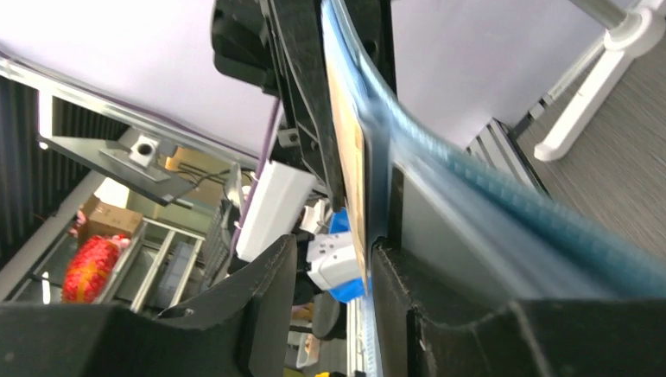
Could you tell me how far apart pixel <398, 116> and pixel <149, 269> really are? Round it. approx. 170 in
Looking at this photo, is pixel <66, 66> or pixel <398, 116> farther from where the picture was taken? pixel <66, 66>
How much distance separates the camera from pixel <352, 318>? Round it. approx. 36 in
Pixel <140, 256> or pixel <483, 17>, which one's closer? pixel <483, 17>
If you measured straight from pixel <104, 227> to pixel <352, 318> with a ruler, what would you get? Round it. approx. 149 in
